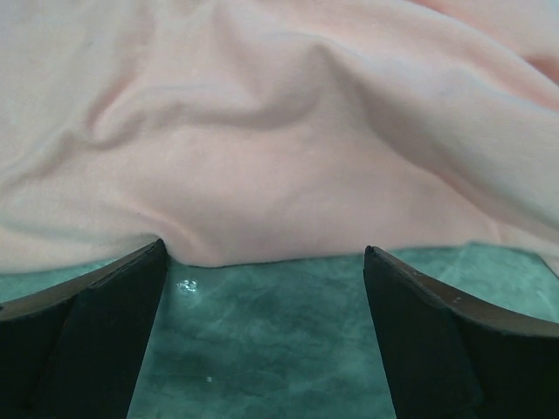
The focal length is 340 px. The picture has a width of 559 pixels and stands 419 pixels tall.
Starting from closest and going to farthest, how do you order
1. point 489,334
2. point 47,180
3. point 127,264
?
point 489,334 → point 127,264 → point 47,180

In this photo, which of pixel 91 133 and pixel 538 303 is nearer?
pixel 91 133

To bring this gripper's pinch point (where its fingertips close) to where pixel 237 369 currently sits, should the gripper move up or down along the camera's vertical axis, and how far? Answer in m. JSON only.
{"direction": "down", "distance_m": 0.055}

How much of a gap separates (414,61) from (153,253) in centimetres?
13.1

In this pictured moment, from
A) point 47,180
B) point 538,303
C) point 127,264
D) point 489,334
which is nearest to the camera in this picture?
point 489,334

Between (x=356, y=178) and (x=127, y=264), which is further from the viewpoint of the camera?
(x=356, y=178)

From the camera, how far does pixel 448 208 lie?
0.550 feet

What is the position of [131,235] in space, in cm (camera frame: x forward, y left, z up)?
(15.2, 6.5, -1.0)

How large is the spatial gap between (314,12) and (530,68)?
9.2cm

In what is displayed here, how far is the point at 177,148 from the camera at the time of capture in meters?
0.154

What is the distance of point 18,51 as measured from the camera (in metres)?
0.146

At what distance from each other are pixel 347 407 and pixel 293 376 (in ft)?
0.102

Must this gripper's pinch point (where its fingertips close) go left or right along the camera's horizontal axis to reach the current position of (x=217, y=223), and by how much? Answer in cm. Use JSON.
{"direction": "left", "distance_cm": 2.2}

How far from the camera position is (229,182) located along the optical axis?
0.512 feet

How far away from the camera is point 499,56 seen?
12.8cm

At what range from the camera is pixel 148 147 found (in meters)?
0.152

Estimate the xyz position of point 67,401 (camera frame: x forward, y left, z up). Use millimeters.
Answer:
(82, 51, -46)

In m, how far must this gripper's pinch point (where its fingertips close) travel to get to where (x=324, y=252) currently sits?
0.030

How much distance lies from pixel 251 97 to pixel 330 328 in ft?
0.375

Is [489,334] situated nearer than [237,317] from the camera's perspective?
Yes

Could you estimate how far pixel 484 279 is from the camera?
170 millimetres

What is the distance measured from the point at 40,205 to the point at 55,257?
2.4 cm

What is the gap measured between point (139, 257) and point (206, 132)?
6.3 cm

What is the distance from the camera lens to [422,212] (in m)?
0.166

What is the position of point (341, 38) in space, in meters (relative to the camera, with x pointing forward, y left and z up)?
(0.152, -0.028, 0.077)

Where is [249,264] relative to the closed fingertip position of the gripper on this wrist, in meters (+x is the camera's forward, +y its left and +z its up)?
(0.008, 0.007, -0.007)

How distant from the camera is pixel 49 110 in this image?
148mm
